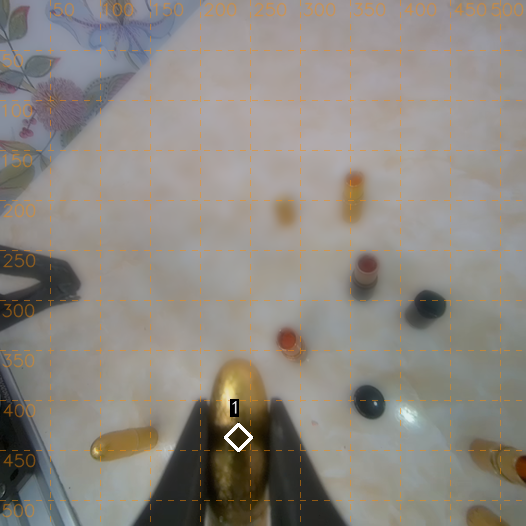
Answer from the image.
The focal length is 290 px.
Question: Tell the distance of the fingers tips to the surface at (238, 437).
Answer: Around 16 mm to the surface at (238, 437).

